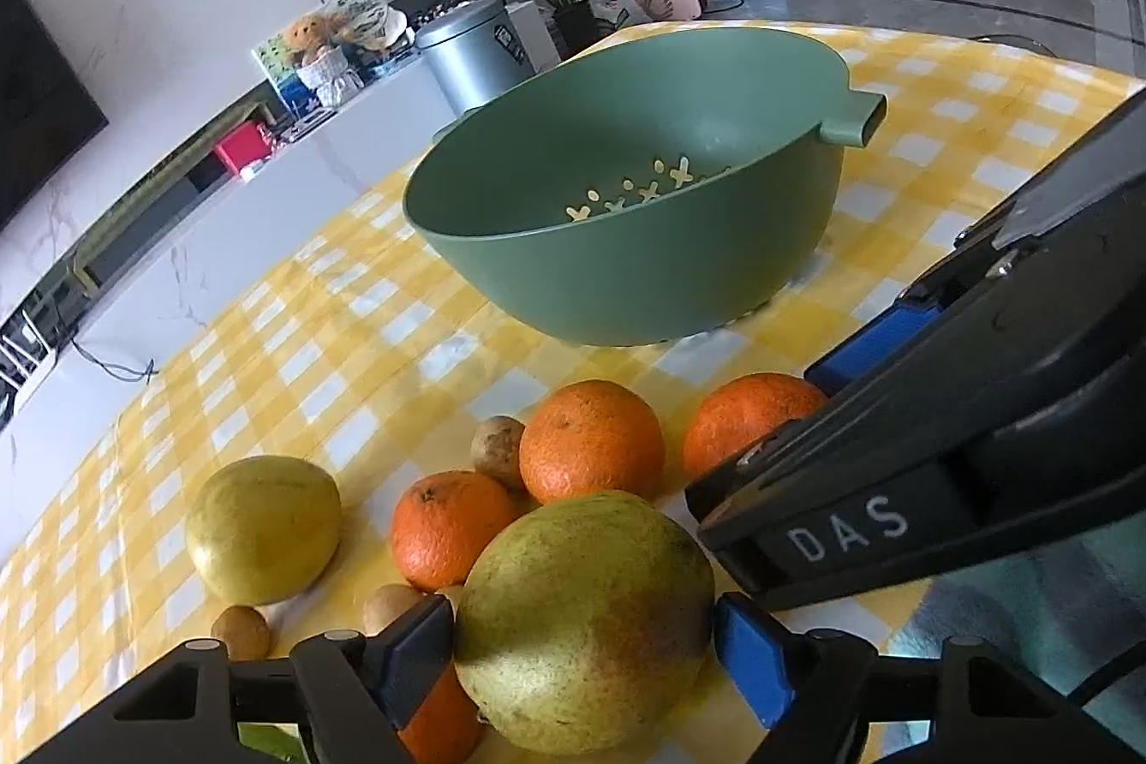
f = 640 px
What's the range from the camera to the pear? No need to be exact. approximately 13 cm
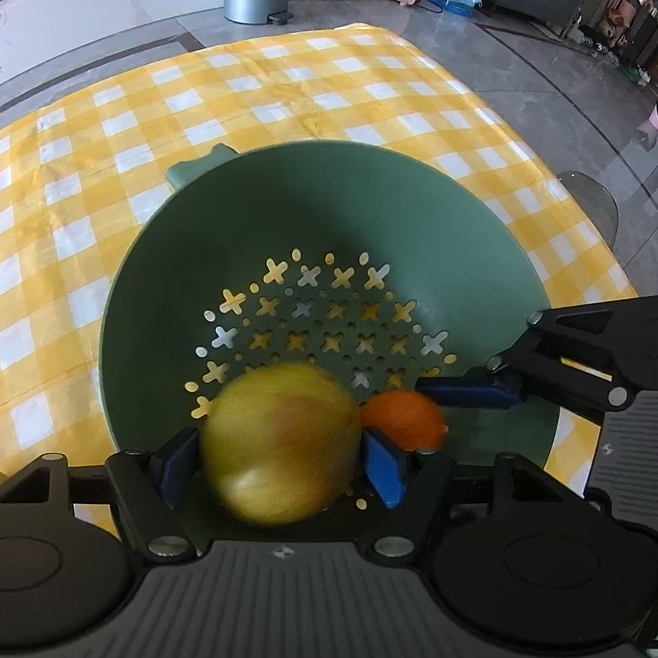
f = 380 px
What's the range from the camera to the blurred yellow-green pear? No need to be exact. approximately 12 cm
